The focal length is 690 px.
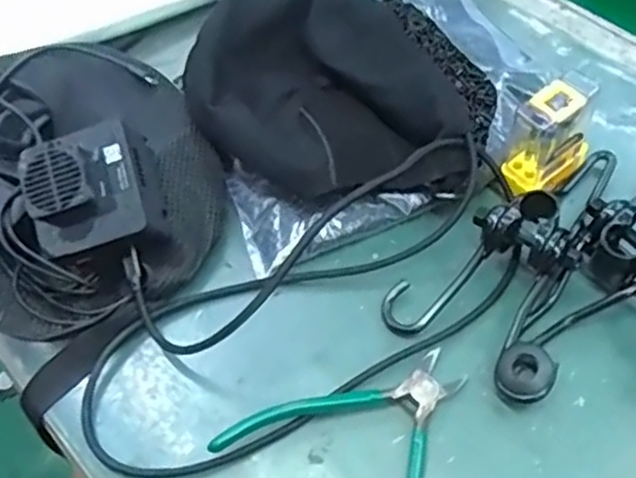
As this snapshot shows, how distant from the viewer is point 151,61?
0.610 m

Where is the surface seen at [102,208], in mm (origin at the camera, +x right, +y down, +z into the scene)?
(-138, -20, 454)

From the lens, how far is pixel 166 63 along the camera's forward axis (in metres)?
0.611

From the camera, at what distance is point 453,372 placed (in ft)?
1.401

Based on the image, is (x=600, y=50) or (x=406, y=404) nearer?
(x=406, y=404)

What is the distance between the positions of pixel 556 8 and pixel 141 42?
37.2 centimetres

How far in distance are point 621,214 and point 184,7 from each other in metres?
0.425

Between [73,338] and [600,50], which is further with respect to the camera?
[600,50]

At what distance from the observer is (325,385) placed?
1.434 feet

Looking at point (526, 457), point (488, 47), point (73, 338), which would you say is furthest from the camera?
point (488, 47)

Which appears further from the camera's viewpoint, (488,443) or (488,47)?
(488,47)

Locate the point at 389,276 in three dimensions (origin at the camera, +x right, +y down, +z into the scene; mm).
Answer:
(49, 25, 465)

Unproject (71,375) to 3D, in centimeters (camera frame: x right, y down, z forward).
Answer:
(-15.6, 8.7, 45.1)

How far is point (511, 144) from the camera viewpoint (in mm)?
486

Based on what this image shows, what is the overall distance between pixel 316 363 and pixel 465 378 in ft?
0.316

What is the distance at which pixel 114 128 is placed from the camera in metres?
0.463

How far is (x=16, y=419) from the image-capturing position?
1.230 metres

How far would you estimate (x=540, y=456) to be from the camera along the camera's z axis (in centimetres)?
39.6

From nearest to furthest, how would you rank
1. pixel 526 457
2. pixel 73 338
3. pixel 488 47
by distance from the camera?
pixel 526 457, pixel 73 338, pixel 488 47

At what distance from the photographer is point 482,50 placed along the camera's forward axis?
54.5cm

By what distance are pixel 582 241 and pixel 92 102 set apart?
38.2 centimetres

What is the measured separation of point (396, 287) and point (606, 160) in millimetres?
185

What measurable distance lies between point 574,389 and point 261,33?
1.144 ft
